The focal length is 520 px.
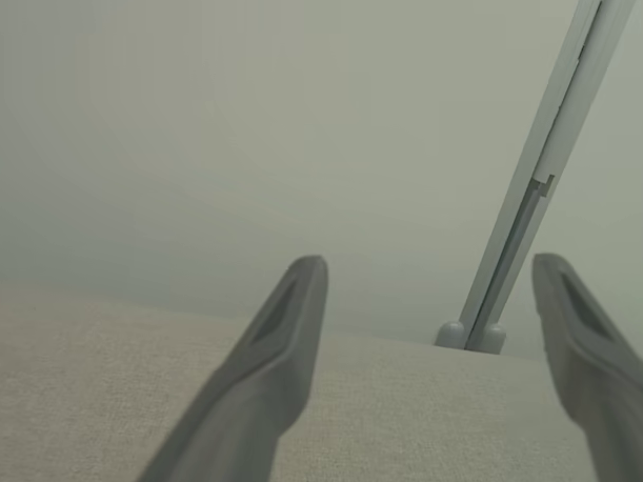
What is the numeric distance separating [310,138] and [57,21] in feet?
0.952

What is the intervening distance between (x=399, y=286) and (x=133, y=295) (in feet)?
1.167

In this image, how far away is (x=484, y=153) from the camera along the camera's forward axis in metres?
0.681

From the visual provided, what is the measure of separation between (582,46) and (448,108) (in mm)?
202

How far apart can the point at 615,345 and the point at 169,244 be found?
69.1 centimetres

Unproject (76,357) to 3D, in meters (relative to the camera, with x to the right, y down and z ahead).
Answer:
(-0.161, 0.078, 0.388)

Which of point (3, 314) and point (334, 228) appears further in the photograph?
point (334, 228)

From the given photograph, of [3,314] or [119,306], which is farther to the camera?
[119,306]

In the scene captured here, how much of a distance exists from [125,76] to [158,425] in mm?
437

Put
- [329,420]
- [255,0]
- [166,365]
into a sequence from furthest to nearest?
[255,0] > [166,365] > [329,420]

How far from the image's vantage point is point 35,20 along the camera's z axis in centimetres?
60.9

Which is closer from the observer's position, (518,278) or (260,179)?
(260,179)

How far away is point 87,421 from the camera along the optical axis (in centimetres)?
33.2

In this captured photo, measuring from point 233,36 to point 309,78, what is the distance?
0.095 meters

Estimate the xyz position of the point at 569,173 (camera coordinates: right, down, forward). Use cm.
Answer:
(35.8, -9.9, 69.9)

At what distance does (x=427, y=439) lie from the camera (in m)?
0.355

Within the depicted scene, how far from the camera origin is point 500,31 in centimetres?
61.4

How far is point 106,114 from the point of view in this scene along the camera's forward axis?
65.2 cm

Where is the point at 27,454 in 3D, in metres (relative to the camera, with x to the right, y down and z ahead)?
(-0.150, 0.111, 0.305)

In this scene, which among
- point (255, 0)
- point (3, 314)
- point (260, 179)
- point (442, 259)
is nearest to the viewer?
point (3, 314)

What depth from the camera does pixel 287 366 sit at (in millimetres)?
83

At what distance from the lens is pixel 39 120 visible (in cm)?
65.3

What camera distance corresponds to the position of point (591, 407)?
0.228ft
